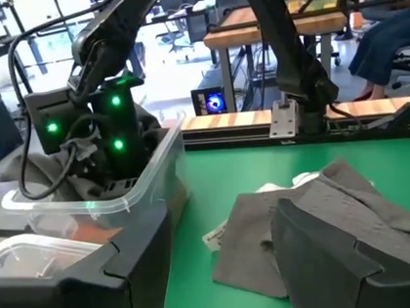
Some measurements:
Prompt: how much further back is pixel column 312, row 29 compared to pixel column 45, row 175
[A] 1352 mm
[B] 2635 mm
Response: A

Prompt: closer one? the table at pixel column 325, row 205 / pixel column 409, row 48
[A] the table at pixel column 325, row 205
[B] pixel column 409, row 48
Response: A

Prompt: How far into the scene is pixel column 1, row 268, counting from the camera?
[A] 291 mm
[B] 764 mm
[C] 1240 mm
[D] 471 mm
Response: A

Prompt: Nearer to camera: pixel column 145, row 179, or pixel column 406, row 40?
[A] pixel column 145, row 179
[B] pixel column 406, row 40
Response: A

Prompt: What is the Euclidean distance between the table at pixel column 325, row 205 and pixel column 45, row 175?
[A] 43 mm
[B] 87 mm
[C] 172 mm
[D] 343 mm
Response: D

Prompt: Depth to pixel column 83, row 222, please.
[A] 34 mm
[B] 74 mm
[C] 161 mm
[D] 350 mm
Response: D

